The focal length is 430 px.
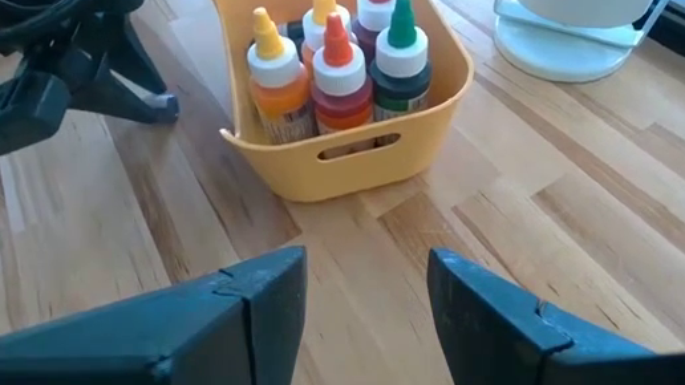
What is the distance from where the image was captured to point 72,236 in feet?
0.971

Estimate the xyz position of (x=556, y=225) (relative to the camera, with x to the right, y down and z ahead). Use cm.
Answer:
(13.3, 2.0, 27.1)

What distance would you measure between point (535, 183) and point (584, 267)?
0.061m

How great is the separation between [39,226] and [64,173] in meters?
0.047

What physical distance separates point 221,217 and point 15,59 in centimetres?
30.4

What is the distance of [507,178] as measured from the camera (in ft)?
0.959

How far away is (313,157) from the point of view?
0.777 feet

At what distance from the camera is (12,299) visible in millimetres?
274

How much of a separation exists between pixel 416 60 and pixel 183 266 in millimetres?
190

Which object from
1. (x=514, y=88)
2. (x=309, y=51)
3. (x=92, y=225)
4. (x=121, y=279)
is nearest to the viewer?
(x=309, y=51)

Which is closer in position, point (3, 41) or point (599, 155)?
point (3, 41)

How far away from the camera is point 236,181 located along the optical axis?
311 mm

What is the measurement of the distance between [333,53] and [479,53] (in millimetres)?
191

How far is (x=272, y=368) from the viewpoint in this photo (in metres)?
0.071

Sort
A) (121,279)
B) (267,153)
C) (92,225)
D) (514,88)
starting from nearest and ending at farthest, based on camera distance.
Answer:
(267,153)
(121,279)
(92,225)
(514,88)

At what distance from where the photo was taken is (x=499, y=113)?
1.063ft

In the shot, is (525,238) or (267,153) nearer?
(267,153)

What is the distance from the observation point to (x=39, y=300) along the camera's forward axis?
10.70 inches

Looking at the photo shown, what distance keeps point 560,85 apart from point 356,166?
0.616 ft

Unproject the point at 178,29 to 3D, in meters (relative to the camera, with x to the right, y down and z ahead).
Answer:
(-0.160, -0.158, 0.415)

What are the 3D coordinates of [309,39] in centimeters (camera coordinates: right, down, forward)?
(-1.9, -8.7, 24.5)

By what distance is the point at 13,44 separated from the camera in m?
0.237

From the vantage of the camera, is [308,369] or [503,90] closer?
[308,369]
